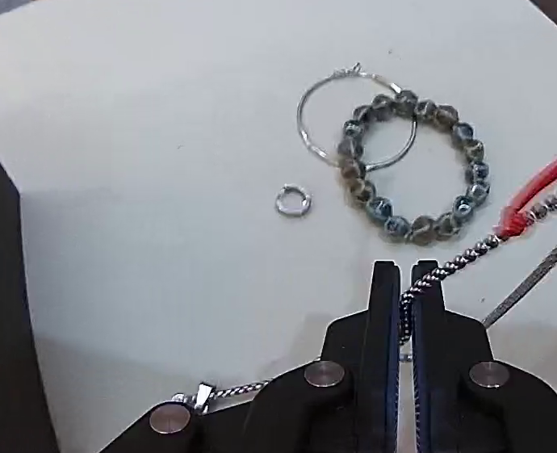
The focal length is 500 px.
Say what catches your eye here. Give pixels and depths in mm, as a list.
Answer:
- bench (156, 111): 205 mm

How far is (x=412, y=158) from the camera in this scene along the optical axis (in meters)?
0.20

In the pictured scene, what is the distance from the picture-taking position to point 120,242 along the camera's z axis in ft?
0.59

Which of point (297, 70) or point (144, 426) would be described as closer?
point (144, 426)

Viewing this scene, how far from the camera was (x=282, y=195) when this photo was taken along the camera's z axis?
18.9 centimetres

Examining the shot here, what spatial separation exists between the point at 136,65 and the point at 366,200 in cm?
12.3

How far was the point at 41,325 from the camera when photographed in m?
0.16

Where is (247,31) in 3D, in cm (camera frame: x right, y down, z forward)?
(-1.8, -9.2, 22.7)

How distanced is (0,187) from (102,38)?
3.92 inches

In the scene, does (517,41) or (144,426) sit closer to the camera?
(144,426)

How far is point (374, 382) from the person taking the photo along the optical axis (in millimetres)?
84

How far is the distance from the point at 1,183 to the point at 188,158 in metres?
0.08

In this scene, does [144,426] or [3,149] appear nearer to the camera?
[144,426]

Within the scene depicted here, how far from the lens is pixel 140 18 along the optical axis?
230 mm

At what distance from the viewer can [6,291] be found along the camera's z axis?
0.15m

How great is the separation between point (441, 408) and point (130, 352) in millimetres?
115

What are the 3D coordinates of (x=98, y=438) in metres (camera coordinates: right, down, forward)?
(-0.062, 0.070, 0.147)

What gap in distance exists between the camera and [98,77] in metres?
0.21
